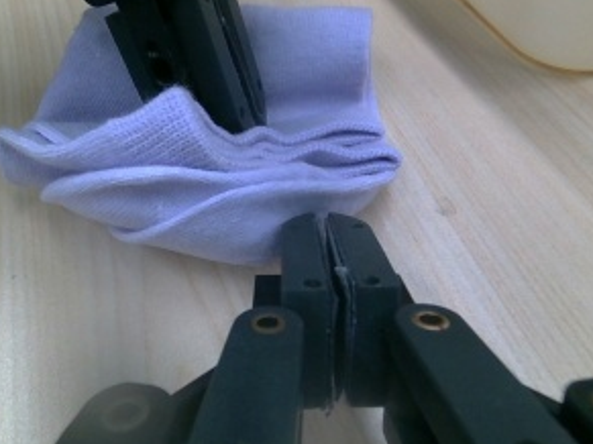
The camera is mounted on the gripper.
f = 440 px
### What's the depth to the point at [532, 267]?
~5 in.

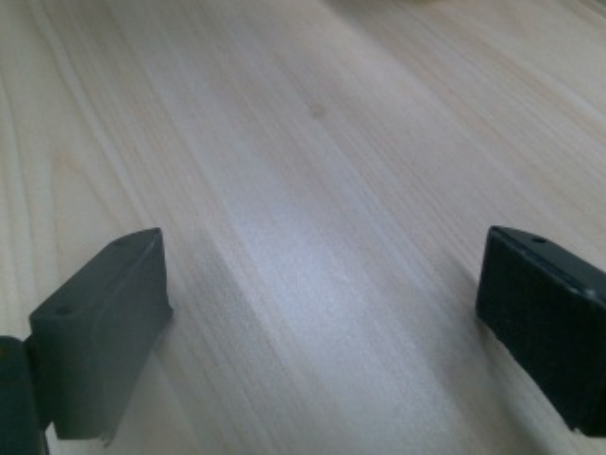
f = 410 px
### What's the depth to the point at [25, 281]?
~4 in.

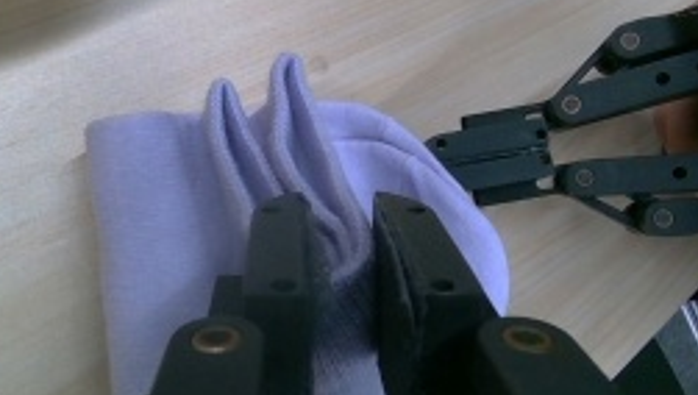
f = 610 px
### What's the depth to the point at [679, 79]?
~7 in.

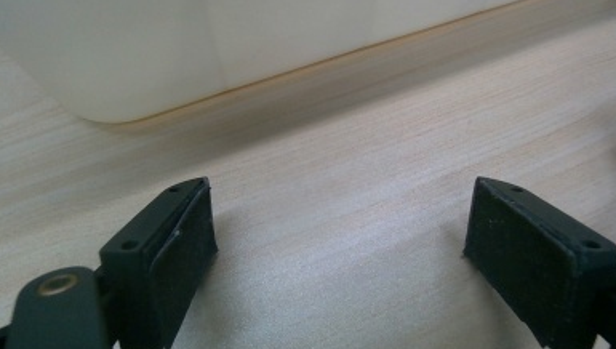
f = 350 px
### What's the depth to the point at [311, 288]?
~4 in.

